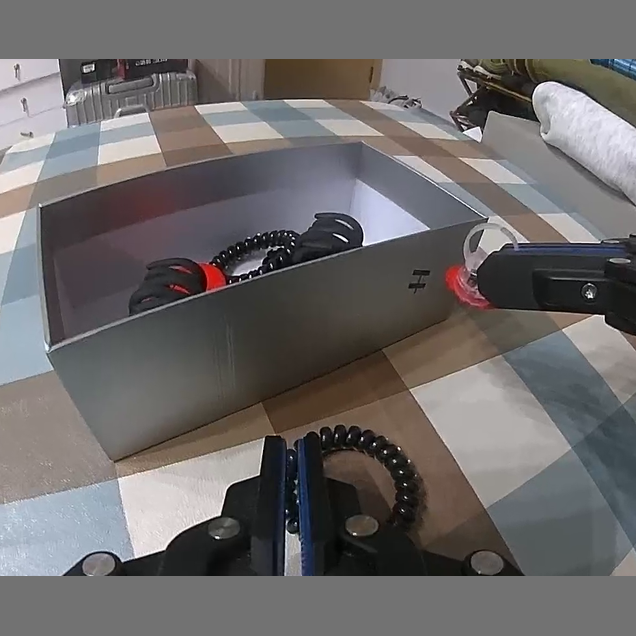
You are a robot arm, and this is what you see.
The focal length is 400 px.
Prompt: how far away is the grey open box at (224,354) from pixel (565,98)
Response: about 0.451 metres

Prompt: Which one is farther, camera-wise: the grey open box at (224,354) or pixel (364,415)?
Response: pixel (364,415)

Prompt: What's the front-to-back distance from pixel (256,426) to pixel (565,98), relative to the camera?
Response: about 0.182 metres

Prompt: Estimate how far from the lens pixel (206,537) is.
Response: about 0.071 metres

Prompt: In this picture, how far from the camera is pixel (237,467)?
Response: about 0.138 metres

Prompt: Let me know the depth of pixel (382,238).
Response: about 0.234 metres

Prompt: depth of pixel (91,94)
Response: about 1.029 metres

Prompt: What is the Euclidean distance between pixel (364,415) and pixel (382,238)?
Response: about 0.115 metres

